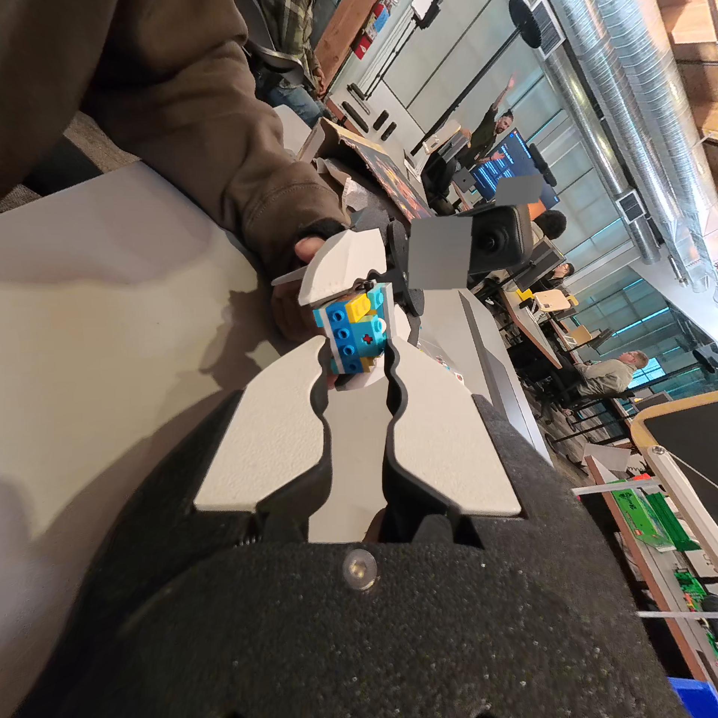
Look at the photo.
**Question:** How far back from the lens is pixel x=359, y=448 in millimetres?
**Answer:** 261 mm

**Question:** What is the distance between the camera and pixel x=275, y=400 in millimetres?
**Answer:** 90 mm

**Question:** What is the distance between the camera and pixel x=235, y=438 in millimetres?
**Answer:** 77 mm

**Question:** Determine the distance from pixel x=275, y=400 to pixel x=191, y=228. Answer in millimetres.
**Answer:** 242 mm

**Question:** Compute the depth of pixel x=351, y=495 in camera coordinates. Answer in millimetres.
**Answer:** 230 mm

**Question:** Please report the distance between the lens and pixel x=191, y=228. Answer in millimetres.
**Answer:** 260 mm

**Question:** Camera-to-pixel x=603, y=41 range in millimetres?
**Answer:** 3500 mm

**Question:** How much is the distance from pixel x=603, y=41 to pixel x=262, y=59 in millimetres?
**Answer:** 5397 mm

